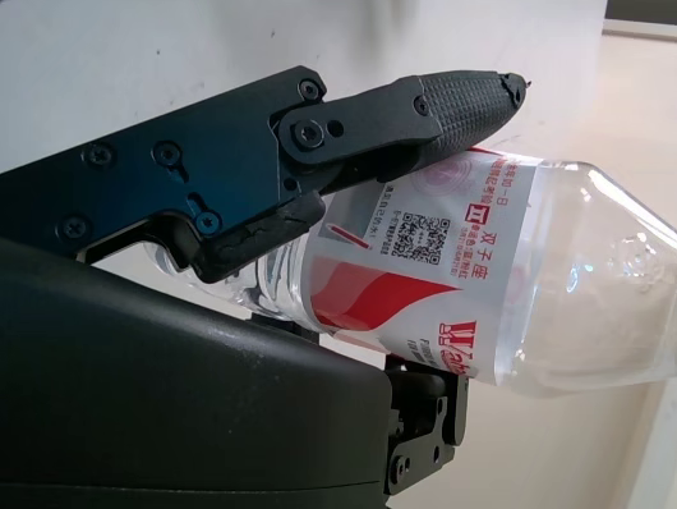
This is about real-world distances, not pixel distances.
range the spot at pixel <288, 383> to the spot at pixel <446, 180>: 6 centimeters
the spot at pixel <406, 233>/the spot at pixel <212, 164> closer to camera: the spot at pixel <212, 164>
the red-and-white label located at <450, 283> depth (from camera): 10 centimeters
